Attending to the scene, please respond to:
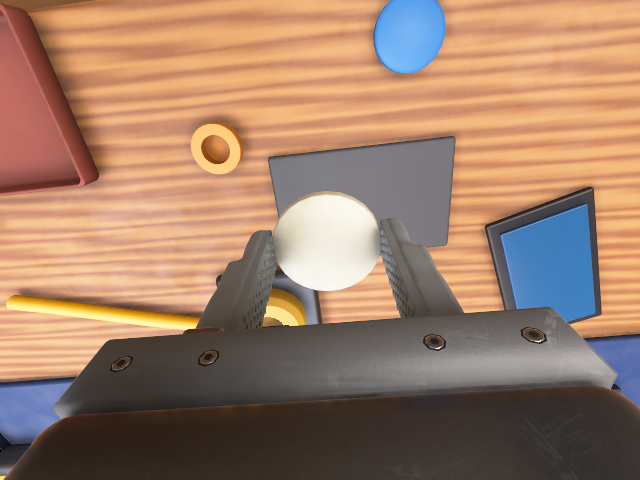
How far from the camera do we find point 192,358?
0.235ft

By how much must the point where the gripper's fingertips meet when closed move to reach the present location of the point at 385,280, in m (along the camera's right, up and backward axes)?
(0.083, -0.053, -0.250)

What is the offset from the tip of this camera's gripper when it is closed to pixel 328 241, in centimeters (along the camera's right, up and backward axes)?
(0.1, 0.0, 0.8)

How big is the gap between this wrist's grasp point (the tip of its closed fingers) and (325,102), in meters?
0.208

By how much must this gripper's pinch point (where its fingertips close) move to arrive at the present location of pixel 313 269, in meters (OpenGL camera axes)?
(-0.007, -0.015, 0.000)

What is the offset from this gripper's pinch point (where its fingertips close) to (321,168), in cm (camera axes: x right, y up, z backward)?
(-0.2, 7.8, -17.6)

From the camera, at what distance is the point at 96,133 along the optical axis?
332mm

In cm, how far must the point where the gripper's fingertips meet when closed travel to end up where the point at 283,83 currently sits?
21.7

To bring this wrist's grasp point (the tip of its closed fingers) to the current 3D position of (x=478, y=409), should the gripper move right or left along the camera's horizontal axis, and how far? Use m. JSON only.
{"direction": "right", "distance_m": 0.023}

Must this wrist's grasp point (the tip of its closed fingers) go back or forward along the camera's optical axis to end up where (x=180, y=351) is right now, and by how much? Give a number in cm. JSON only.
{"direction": "back", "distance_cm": 9.0}

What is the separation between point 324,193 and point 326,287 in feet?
0.172

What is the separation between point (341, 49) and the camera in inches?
11.67

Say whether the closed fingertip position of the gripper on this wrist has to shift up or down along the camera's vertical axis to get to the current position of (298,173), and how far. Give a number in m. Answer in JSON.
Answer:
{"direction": "up", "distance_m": 0.073}

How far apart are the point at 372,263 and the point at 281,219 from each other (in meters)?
0.052

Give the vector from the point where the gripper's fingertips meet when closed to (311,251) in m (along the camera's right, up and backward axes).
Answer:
(-0.008, -0.005, 0.005)

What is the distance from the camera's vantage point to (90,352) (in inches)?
18.78

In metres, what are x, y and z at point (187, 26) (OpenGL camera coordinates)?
(-0.122, 0.197, -0.289)

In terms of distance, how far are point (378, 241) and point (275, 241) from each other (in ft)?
0.170

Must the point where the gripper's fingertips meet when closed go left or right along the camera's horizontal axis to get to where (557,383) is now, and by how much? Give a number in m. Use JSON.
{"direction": "right", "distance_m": 0.041}

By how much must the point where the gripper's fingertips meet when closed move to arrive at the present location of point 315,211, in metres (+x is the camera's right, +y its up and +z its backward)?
(-0.006, 0.014, 0.015)
